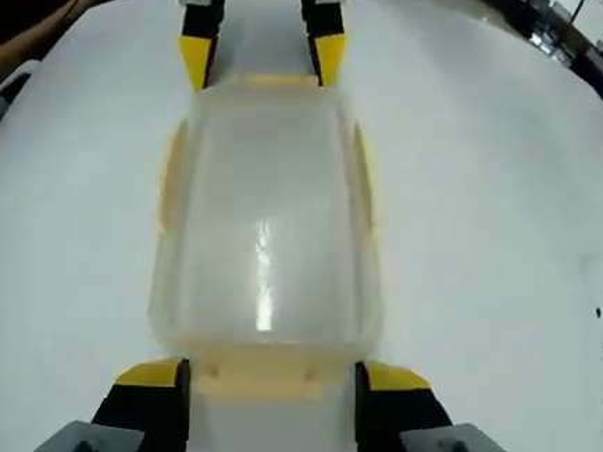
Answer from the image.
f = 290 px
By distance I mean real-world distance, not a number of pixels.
The distance separating the spot at pixel [179, 289] and the spot at pixel [499, 249] is roughly 20.2 centimetres.
The spot at pixel [445, 173] lies at roughly 19.1 centimetres from the camera.
The spot at pixel [499, 249] lies at roughly 17.2 centimetres from the camera.
Between the spot at pixel [245, 294] and the spot at pixel [266, 125], the one closer to the camera is the spot at pixel [245, 294].
For the spot at pixel [179, 289] versus the spot at pixel [392, 99], the deeper object is the spot at pixel [392, 99].
The camera is separated from the spot at pixel [341, 292] by 13.7 centimetres.
